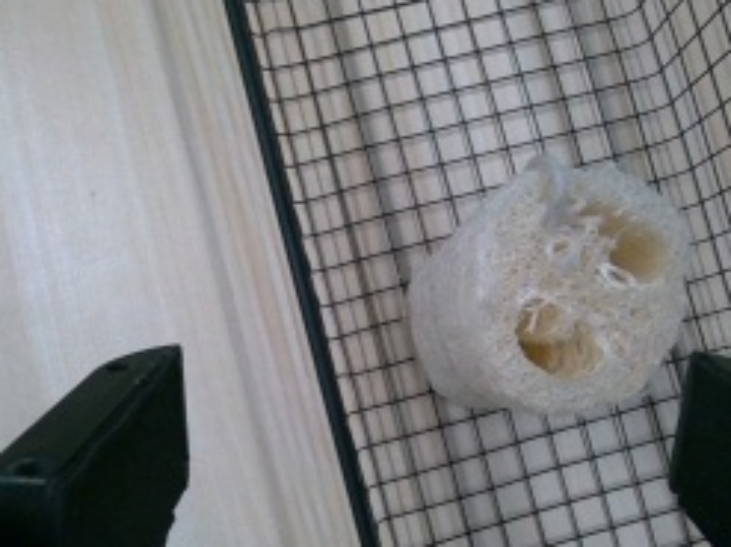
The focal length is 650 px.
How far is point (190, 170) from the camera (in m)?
0.236
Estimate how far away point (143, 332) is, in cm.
23.2
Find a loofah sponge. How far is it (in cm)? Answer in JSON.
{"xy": [548, 291], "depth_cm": 15.4}
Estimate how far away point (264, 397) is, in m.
0.231
